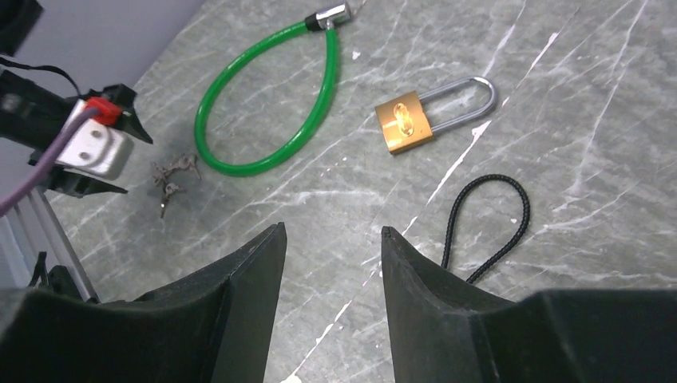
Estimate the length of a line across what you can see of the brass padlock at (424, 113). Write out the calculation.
Physical span ≈ 11.6 cm
Opposite edges: (382, 131), (494, 86)
Span in pixels = √((494 - 382)² + (131 - 86)²) = 121 px
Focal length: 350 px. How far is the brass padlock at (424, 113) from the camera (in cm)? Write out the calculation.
Depth = focal length · physical span / span in pixels = 350 · 11.6 / 121 = 33.6 cm
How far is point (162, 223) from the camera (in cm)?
43.6
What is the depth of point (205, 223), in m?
0.41
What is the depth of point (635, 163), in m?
0.27
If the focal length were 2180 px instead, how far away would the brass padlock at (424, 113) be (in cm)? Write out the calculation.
Depth = focal length · physical span / span in pixels = 2180 · 11.6 / 121 = 209.0 cm
